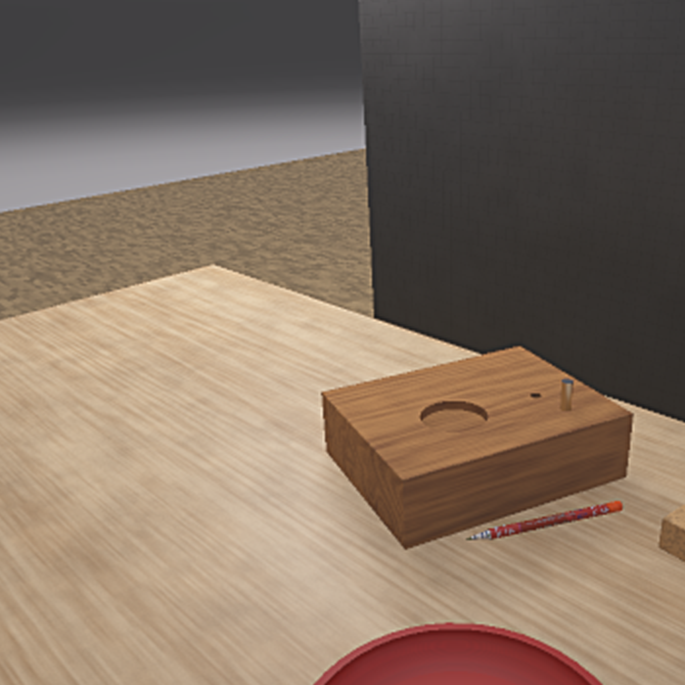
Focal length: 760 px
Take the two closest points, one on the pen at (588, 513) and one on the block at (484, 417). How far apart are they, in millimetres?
13
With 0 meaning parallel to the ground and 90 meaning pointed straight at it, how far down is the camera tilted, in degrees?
22
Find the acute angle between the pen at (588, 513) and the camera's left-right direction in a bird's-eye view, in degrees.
13
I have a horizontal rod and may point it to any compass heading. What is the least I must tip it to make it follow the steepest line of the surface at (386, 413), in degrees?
0
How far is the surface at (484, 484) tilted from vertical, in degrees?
0
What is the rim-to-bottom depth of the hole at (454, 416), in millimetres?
8
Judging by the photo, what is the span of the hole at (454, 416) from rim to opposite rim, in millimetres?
51
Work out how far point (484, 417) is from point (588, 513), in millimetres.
104
